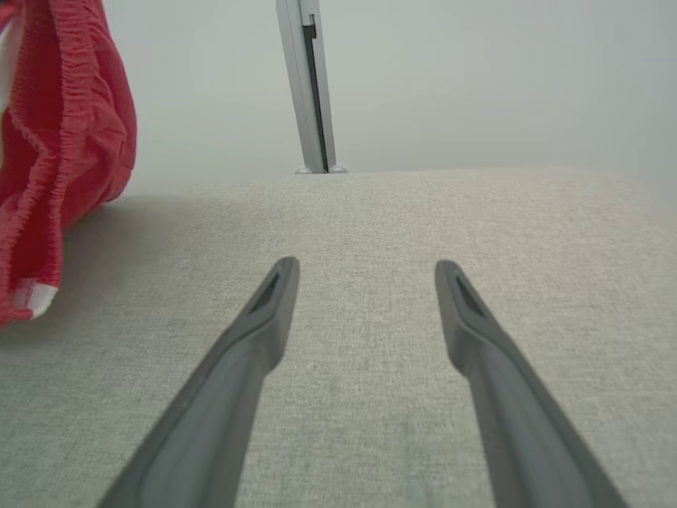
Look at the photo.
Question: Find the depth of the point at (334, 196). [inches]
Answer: 13.2

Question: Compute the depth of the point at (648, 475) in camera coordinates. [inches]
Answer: 4.9

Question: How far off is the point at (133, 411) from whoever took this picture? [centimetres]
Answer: 17.6

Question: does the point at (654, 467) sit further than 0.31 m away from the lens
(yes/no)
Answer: no

